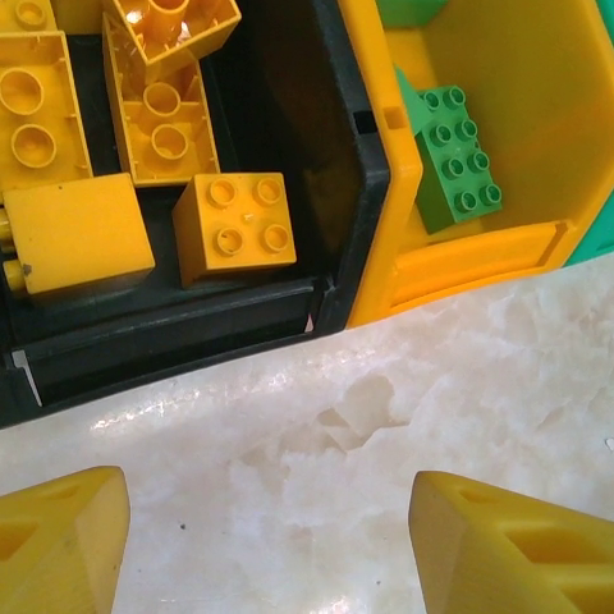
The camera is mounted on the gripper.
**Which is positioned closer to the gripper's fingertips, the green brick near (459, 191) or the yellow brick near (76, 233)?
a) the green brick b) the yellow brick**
b)

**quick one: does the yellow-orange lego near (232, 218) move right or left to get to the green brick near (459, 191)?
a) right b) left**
a)

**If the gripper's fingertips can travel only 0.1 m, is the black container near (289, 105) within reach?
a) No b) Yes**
a)

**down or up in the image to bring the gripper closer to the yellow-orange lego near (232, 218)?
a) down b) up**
b)

